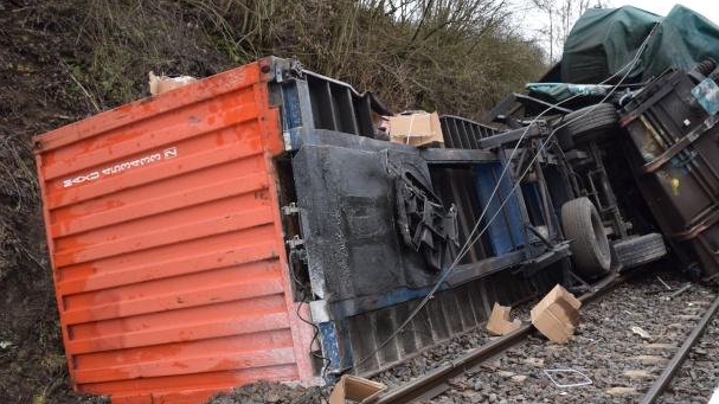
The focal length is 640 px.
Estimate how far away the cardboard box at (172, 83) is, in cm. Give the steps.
Edge pixels: (148, 79), (196, 79)
True span ~ 39.9 cm
Span in the image = 196 - 148 = 48 px
Distance from the camera = focal length * true span / span in the image = 640 * 39.9 / 48 = 532.0 cm
